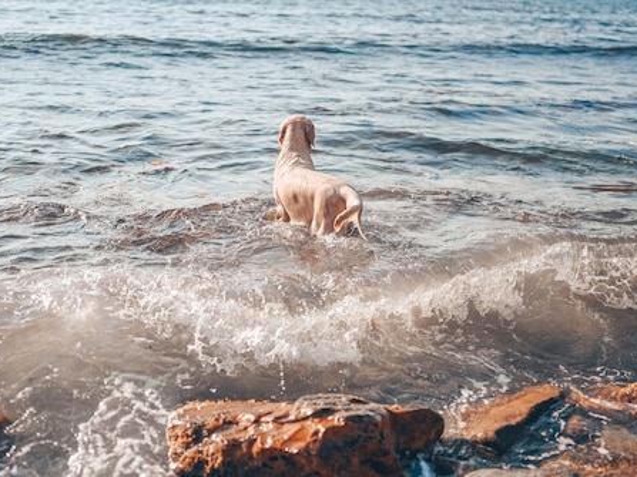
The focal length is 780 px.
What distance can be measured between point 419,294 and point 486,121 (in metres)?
8.52

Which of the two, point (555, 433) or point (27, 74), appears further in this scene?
point (27, 74)

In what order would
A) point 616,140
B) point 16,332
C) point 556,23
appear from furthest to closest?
point 556,23 → point 616,140 → point 16,332

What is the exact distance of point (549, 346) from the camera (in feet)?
18.4

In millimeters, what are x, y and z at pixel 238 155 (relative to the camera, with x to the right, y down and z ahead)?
(-1139, -1179, 11166)

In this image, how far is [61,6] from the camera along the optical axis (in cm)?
3200

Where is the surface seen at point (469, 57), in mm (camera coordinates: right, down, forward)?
(4595, -5509, 23977)

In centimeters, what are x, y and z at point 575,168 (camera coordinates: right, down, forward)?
(354, -97, 1092)

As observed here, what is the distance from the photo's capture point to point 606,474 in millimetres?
3998

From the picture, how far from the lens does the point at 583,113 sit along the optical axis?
15299mm

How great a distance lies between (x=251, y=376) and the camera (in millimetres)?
4969

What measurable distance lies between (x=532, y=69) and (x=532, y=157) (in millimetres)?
11604

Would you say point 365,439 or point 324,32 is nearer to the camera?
point 365,439

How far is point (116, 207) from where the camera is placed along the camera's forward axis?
849 centimetres

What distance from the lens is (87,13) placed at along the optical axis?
97.9ft

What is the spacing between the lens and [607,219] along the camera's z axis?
8465 millimetres

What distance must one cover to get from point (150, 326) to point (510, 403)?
2.48m

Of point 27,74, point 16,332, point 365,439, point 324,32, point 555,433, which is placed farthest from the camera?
point 324,32

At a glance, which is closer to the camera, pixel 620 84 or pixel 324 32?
pixel 620 84

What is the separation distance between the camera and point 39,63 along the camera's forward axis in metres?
18.5

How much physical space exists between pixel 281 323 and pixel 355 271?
1393 mm

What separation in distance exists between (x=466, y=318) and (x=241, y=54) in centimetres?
1737

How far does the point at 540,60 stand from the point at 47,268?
20822mm
